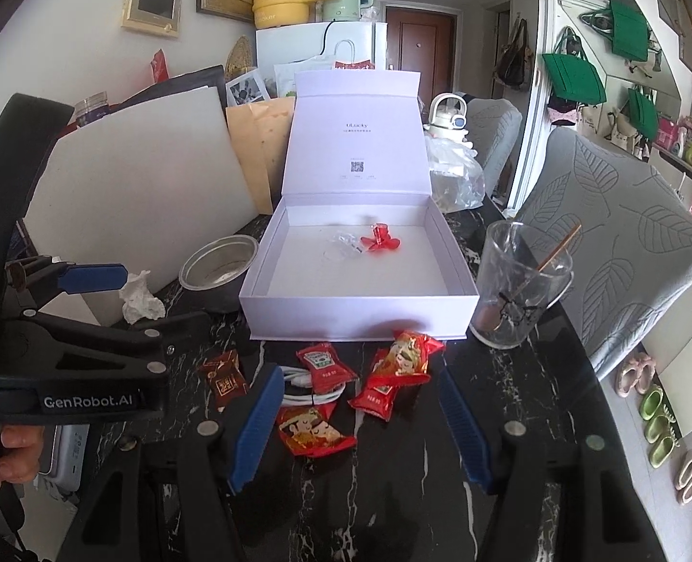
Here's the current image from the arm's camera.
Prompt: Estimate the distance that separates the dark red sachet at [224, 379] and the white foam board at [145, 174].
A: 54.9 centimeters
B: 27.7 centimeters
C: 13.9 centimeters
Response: B

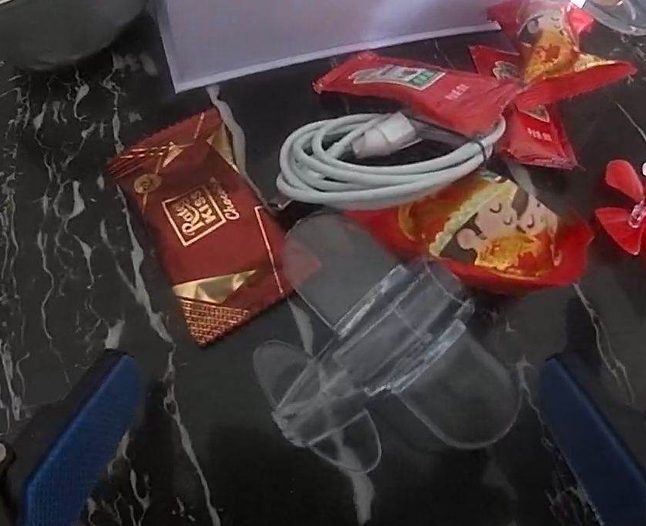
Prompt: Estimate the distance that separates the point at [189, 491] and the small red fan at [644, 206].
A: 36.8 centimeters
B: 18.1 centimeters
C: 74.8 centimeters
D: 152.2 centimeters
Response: B

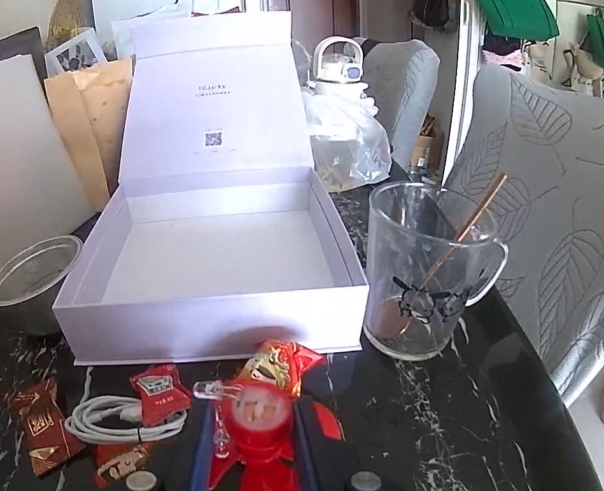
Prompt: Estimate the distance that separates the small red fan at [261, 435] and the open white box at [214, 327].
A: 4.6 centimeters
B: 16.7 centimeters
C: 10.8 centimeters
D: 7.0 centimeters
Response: B

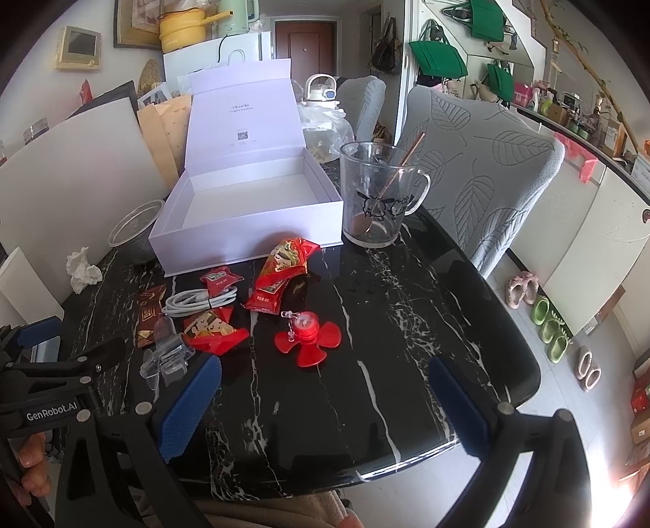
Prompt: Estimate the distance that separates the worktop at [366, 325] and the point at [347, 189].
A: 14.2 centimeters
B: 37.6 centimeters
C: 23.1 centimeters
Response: A

